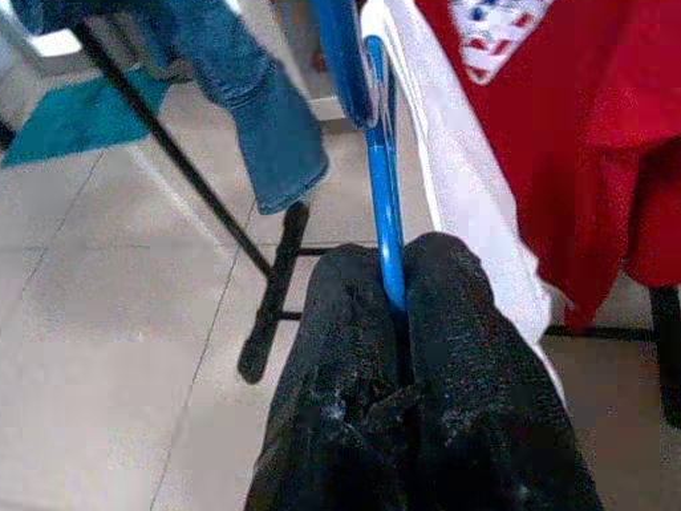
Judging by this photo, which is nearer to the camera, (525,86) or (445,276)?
(445,276)

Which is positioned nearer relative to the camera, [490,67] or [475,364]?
[475,364]

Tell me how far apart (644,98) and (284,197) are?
369mm

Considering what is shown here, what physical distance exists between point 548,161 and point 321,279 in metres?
0.493

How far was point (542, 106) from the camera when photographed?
47.0 cm

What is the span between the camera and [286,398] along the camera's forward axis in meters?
0.063

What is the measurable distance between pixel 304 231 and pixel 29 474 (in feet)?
2.190

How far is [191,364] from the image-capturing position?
103.5 cm

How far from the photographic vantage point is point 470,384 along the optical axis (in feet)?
0.199

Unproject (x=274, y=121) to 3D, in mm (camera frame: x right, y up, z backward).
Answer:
(-66, 135, -538)

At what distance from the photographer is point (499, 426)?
2.23 inches

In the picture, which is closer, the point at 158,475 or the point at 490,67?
the point at 490,67

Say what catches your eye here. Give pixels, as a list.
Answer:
- blue hanger [382, 182]

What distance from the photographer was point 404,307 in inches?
3.11

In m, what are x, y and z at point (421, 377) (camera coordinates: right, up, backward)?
(0.010, -0.015, -0.065)

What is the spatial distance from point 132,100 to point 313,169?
0.246 metres

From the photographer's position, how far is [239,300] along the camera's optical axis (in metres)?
1.097

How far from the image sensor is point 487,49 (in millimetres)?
481
